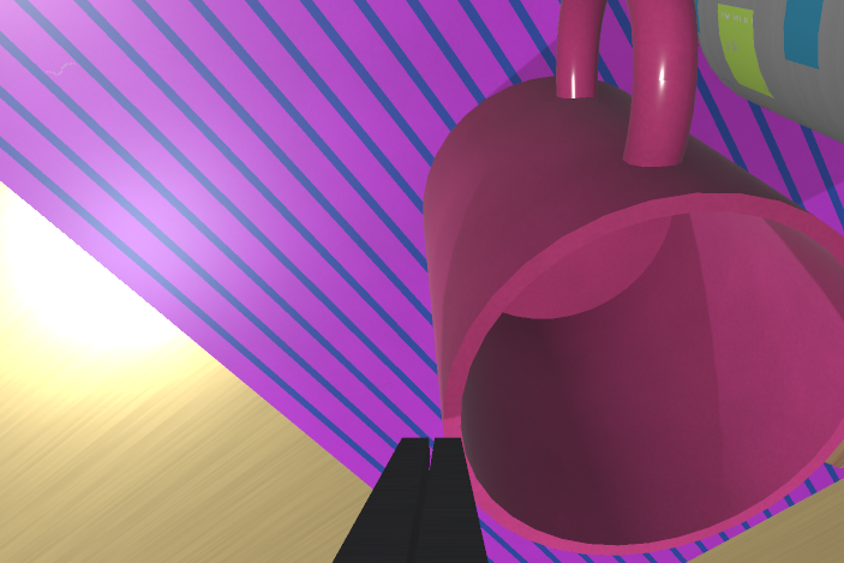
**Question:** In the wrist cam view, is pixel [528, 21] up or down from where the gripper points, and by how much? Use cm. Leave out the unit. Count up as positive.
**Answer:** 5

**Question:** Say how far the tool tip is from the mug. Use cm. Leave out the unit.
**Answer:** 10

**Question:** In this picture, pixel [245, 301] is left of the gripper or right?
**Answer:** left

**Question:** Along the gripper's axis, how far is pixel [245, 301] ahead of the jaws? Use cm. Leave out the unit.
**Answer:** 9

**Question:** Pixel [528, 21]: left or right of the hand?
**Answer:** right

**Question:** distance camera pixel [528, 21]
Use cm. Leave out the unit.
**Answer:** 16

